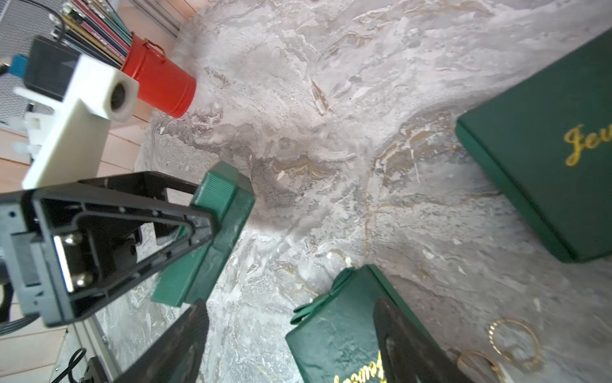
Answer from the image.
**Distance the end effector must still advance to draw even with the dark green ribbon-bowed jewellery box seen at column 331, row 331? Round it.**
approx. 3 cm

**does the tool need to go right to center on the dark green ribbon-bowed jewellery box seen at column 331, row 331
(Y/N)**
Y

